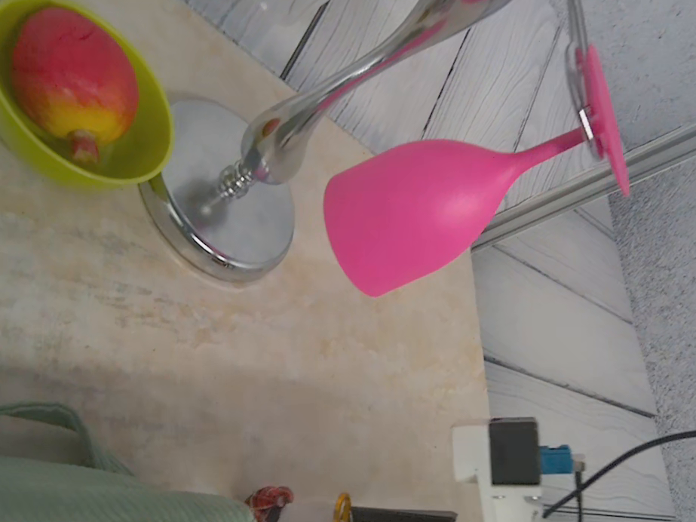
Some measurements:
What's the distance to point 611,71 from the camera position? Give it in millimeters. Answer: Approx. 657 millimeters
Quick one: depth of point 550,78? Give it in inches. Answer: Approx. 26.4 inches
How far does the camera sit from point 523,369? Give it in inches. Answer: Approx. 29.6 inches
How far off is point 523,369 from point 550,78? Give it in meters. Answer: Approx. 0.372 meters
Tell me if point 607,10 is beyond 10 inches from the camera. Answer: Yes
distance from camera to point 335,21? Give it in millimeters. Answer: Approx. 573 millimeters
